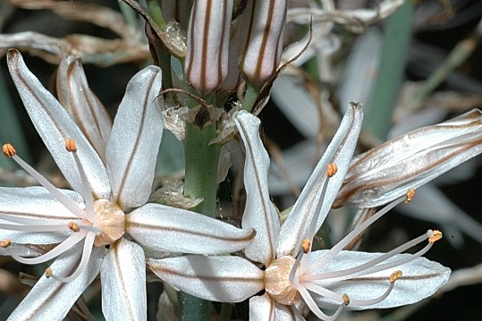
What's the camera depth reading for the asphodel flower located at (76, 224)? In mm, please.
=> 122
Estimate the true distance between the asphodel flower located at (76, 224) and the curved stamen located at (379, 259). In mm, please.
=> 29
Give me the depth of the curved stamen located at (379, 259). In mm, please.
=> 124
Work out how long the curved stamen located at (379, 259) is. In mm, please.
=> 13
